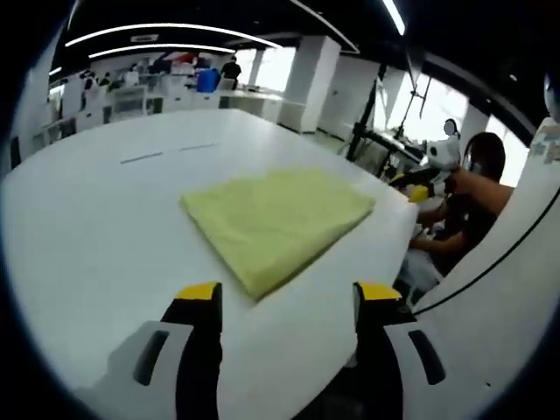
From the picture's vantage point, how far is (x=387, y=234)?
35.4 centimetres

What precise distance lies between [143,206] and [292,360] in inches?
12.27

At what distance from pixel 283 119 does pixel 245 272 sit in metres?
4.401

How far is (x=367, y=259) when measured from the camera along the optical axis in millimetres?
283

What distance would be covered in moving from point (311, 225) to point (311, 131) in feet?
14.512

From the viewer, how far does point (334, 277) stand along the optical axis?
240mm

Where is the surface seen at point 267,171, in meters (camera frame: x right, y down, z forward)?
(-0.048, -0.088, 0.446)

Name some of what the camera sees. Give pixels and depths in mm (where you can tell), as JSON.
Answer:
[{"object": "white table", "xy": [97, 236]}, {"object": "yellow garment", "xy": [278, 223], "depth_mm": 303}]

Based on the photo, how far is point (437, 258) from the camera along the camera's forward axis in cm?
58.1

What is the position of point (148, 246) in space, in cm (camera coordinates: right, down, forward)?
(-18.8, 5.3, 19.6)

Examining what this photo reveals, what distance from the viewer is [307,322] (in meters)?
0.180

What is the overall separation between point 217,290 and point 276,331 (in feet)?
0.370

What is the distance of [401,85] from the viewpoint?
296.9cm

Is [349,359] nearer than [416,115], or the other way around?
[349,359]

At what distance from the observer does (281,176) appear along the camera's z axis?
17.06 inches

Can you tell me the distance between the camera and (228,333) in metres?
0.148

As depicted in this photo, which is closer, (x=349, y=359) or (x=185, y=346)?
(x=185, y=346)

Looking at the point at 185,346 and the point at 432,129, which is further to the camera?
the point at 432,129
